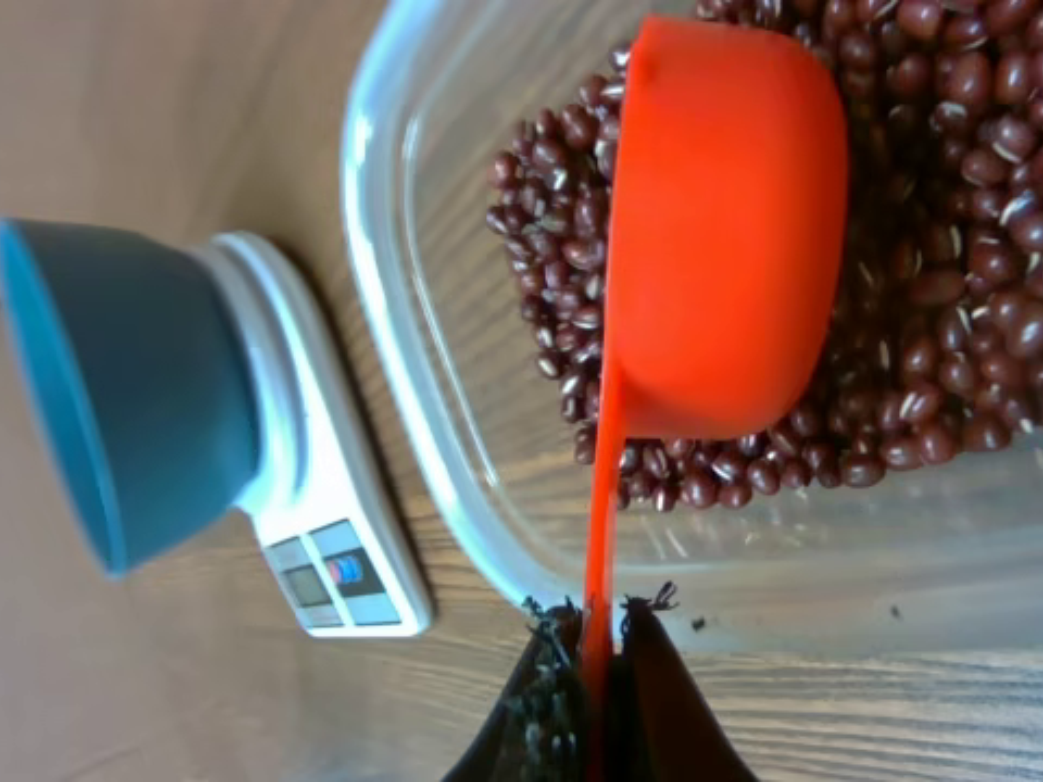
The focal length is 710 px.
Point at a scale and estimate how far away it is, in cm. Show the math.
Position in the image: (329, 531)
Edge pixels: (213, 237), (365, 635)
Size in pixels = sqrt((365 - 213)**2 + (635 - 237)**2) = 426 px
Real size ~ 21.1 cm
Distance from the camera = focal length * real size / size in pixels = 710 * 21.1 / 426 = 35.2 cm
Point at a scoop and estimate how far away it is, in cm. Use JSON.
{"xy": [729, 198], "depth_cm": 9.0}
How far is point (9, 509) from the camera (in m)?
0.90
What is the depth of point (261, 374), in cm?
31.1
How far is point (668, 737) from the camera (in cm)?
6.1
